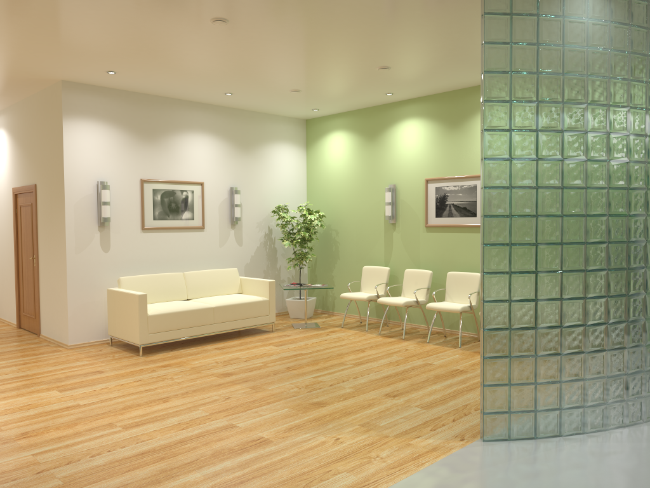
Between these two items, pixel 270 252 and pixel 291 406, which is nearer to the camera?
pixel 291 406

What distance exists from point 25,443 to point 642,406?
4.61 meters

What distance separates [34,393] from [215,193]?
4086mm

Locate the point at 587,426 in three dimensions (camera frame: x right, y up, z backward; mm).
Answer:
(1926, -1335, -4132)

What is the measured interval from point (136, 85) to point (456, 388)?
17.7 ft

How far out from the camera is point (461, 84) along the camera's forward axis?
24.1 ft

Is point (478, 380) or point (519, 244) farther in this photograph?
point (478, 380)

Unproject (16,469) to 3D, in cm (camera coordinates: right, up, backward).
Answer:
(-198, -145, -362)

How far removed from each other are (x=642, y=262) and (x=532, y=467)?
5.96 feet

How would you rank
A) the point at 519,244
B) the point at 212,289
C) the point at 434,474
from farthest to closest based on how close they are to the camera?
the point at 212,289 > the point at 519,244 > the point at 434,474

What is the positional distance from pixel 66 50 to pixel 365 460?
4.94 m

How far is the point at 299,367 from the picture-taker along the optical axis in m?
6.09

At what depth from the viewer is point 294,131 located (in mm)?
9641

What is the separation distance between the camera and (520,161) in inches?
155

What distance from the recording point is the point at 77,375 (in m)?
5.83

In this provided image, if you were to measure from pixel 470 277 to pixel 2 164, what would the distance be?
7308mm

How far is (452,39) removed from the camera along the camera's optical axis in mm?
5523

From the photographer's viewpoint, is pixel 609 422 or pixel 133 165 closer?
pixel 609 422

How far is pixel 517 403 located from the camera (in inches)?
158

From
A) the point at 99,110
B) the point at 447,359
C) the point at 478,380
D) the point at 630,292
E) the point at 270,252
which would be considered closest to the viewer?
the point at 630,292

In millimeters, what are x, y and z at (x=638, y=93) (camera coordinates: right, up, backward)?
(2340, 1121, -4205)

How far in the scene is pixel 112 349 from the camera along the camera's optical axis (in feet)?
23.2

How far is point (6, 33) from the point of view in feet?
17.3
